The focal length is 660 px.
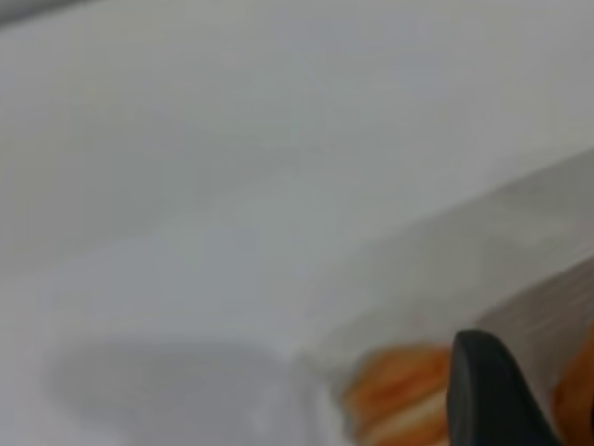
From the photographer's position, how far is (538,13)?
393 mm

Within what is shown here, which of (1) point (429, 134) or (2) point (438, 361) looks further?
(1) point (429, 134)

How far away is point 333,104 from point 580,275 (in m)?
0.158

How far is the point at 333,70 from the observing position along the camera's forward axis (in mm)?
363

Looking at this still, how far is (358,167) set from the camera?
0.349 m

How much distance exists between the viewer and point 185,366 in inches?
12.09

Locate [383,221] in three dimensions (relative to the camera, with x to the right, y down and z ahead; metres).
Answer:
(0.045, -0.001, 0.342)

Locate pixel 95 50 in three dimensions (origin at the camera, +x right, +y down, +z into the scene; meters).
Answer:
(-0.105, -0.090, 0.348)

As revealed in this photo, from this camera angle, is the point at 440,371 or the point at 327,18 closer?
the point at 440,371

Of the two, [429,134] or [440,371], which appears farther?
[429,134]

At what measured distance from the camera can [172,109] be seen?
34.4cm

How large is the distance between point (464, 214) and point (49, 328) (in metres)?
0.212

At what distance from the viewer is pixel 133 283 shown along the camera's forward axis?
315 mm

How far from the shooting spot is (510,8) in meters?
0.391

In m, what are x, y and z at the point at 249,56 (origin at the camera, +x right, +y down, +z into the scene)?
(-0.026, -0.090, 0.359)

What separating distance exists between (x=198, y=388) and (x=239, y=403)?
0.066 feet

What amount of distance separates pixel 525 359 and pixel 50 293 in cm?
23.1

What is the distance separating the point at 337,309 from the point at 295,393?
45 mm

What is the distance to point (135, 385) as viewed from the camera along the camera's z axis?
30.2cm

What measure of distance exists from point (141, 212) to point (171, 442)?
0.109m

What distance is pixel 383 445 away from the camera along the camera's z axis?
27.5 centimetres
